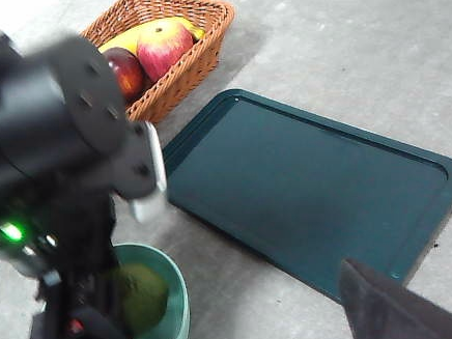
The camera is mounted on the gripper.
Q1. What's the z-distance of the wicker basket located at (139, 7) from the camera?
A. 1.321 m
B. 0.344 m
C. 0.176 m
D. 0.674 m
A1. D. 0.674 m

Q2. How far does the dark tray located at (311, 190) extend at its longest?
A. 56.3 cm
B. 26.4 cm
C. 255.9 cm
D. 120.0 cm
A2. B. 26.4 cm

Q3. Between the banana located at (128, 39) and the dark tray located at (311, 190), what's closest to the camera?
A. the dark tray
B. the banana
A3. A. the dark tray

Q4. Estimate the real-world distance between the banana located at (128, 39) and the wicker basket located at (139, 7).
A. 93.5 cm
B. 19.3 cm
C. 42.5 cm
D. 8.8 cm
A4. D. 8.8 cm

